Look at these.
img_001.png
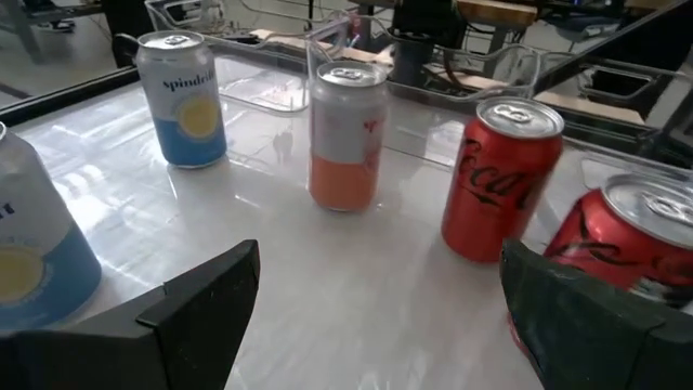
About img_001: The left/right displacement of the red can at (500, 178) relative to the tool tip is 0.09m right.
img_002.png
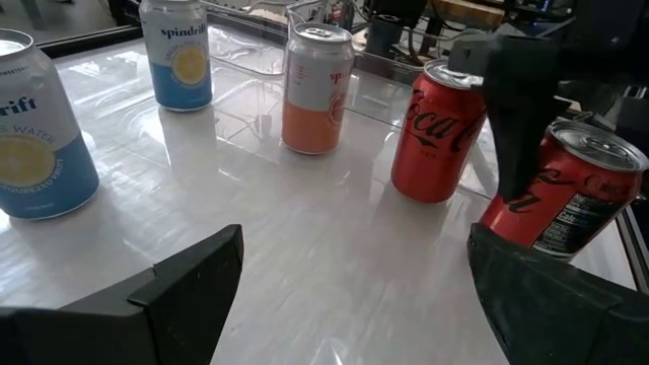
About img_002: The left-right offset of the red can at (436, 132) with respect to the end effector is 0.08m right.
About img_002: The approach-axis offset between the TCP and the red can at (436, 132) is 0.17m.
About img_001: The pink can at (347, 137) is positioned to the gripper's left.
